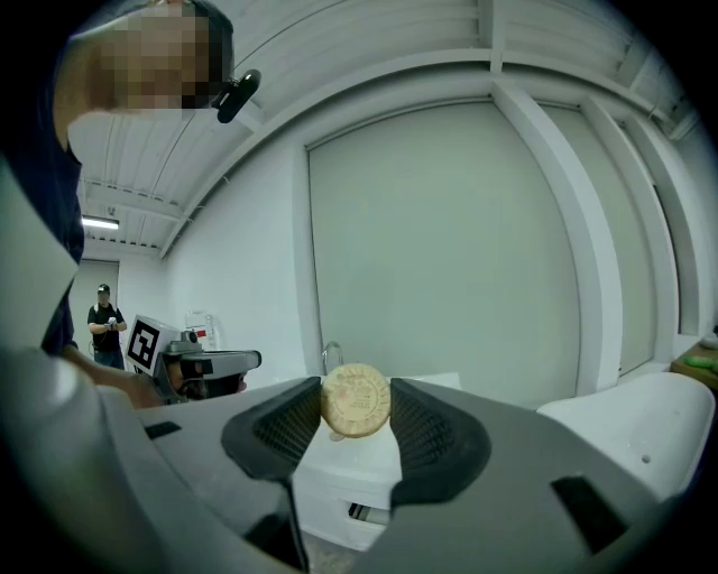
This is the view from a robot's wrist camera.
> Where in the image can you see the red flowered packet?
I'd need a view that shows the red flowered packet, and this one doesn't.
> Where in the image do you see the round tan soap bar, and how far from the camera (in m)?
(357, 403), 0.101 metres
